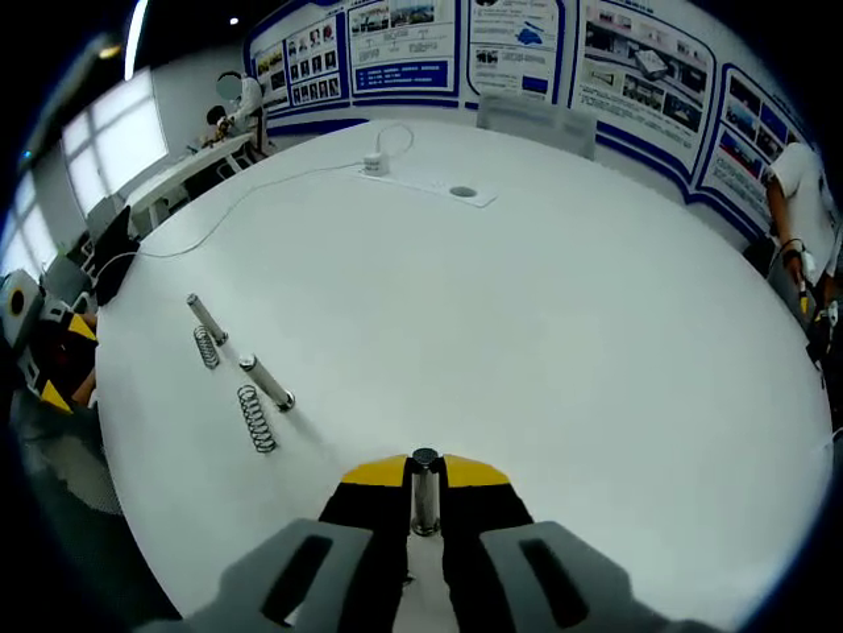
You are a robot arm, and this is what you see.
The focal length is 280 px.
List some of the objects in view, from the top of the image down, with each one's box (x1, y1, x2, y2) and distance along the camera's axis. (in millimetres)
- gray chair: [477, 94, 597, 160]; 684 mm
- white power adapter: [364, 152, 389, 177]; 409 mm
- metal coil spring: [194, 326, 220, 369]; 203 mm
- metal coil spring: [237, 385, 277, 452]; 161 mm

